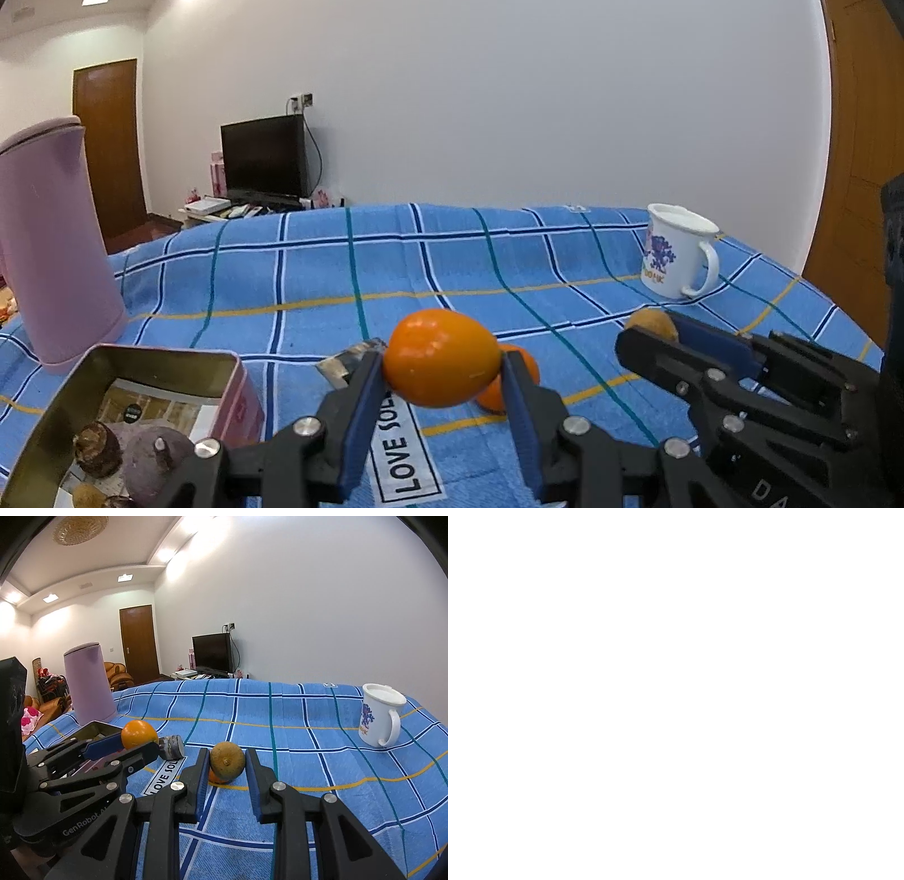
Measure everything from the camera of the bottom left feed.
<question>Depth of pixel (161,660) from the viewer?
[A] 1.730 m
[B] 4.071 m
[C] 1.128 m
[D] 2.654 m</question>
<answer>[B]</answer>
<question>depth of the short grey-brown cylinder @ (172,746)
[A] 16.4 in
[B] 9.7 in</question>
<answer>[B]</answer>
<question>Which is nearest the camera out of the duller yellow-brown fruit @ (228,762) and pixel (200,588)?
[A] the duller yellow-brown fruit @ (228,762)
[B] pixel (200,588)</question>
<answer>[A]</answer>
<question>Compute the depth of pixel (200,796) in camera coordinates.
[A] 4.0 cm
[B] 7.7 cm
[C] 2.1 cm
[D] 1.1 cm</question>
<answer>[B]</answer>
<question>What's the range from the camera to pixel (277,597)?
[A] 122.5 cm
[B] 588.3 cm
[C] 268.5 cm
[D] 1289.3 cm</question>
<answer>[A]</answer>
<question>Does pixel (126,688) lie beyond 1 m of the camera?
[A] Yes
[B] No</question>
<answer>[A]</answer>
